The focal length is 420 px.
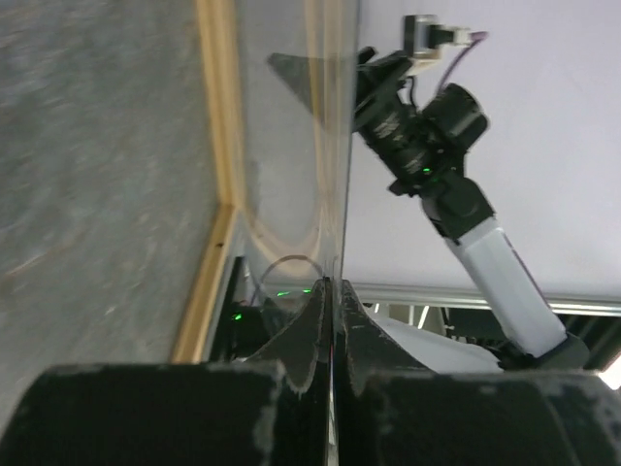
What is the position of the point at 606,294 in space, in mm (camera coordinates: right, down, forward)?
(659, 137, 883)

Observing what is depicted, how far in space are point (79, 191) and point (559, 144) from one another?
71.4cm

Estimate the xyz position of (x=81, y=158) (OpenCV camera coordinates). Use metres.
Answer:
(-0.097, -0.032, 0.186)

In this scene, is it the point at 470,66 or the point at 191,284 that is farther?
the point at 470,66

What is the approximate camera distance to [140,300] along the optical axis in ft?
0.84

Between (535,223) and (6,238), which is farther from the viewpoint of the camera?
(535,223)

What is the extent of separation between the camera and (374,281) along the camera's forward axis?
892 millimetres

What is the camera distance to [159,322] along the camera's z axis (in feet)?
0.96

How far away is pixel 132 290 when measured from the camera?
24.6cm

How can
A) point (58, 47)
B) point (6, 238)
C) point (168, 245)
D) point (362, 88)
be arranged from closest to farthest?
point (6, 238) → point (58, 47) → point (168, 245) → point (362, 88)

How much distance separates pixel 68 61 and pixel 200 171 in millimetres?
204

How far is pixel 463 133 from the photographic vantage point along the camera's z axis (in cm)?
46.3

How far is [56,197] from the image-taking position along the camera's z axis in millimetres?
170

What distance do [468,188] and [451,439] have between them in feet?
1.53

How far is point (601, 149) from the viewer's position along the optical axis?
668 mm

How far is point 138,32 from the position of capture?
23.0 cm

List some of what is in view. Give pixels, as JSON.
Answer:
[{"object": "pane", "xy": [341, 194]}]

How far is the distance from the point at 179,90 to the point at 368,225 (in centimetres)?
54.5
